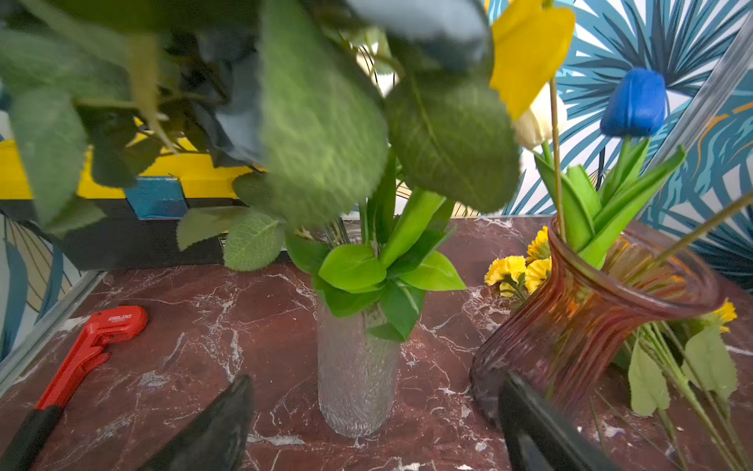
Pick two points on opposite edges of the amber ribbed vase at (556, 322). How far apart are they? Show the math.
Physical size ≈ 22.0 cm
Edges: (472, 386), (668, 239)
Size in pixels = √((668 − 472)² + (386 − 239)²) = 245 px
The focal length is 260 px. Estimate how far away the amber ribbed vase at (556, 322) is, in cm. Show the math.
Distance = focal length × physical size ÷ size in pixels = 260 × 22.0 ÷ 245 = 23.3 cm
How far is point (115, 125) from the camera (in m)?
0.10
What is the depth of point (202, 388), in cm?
29.5
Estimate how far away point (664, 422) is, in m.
0.30
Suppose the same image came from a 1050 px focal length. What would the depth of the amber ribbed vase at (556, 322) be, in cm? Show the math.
Distance = focal length × physical size ÷ size in pixels = 1050 × 22.0 ÷ 245 = 94.3 cm
